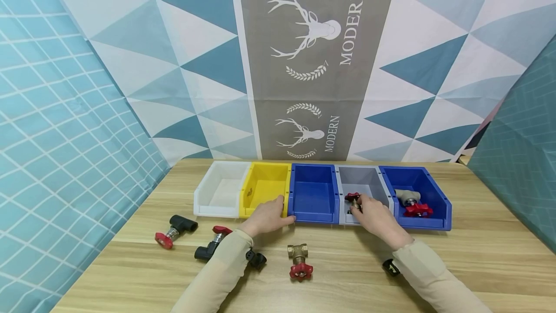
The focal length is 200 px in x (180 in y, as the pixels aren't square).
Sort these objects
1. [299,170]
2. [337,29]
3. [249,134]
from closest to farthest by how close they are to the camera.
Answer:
[337,29], [299,170], [249,134]

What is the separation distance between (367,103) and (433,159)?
347mm

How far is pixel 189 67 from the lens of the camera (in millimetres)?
521

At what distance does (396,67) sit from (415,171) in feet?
1.047

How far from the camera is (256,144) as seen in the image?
69.7cm

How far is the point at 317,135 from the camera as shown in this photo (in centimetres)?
63.9

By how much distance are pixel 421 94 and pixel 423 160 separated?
274mm

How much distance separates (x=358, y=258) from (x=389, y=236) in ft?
0.337

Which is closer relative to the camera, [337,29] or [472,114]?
[337,29]

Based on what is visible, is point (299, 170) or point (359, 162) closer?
point (299, 170)

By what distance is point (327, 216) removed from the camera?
0.484m

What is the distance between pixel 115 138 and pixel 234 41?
1.425 ft

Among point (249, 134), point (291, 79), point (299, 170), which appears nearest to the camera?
point (291, 79)

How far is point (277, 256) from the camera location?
442 millimetres

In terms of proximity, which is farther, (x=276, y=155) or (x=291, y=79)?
(x=276, y=155)

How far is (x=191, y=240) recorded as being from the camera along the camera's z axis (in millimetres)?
484

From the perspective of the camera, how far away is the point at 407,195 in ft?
1.751

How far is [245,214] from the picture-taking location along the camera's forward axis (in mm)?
502

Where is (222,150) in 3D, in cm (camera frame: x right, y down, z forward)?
(-21.8, -2.1, 72.6)

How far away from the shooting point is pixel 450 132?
1.962ft

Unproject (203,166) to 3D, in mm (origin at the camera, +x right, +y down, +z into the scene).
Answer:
(-292, 41, 743)

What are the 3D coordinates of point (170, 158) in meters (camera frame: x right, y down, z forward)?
(-0.410, 0.008, 0.736)

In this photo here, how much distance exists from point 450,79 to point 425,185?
29.8 cm
